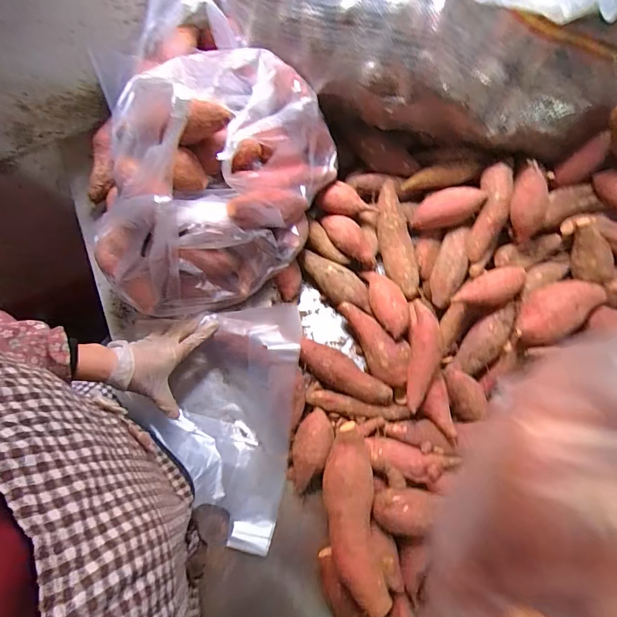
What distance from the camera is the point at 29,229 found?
0.945 meters

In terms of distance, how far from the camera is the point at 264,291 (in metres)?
0.717

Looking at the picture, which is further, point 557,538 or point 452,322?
point 452,322

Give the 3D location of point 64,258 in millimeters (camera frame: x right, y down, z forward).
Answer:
(-611, -126, 1030)

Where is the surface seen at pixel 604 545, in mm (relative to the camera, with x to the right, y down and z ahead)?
(149, 119, 207)

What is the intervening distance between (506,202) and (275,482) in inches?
20.99

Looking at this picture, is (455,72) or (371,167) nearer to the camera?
(455,72)

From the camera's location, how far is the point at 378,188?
69.6 cm

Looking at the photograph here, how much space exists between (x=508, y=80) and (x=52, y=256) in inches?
40.89

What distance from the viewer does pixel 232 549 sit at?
580mm

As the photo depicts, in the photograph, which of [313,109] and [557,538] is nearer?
[557,538]

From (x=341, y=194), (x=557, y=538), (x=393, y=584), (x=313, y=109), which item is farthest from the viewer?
(x=341, y=194)

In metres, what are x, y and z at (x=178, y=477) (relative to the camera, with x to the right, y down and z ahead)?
(-0.143, 0.187, 0.455)

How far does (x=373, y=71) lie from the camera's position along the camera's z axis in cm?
58.1

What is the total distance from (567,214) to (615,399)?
50.5 centimetres

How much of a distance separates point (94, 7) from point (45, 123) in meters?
0.254

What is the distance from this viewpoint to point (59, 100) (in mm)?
743

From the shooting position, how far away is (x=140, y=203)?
20.88 inches

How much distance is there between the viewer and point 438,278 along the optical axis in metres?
0.643

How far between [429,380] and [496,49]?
467 millimetres

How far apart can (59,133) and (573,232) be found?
94.4 centimetres

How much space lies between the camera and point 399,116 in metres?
0.628

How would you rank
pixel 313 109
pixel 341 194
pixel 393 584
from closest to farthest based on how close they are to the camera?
pixel 393 584 < pixel 313 109 < pixel 341 194
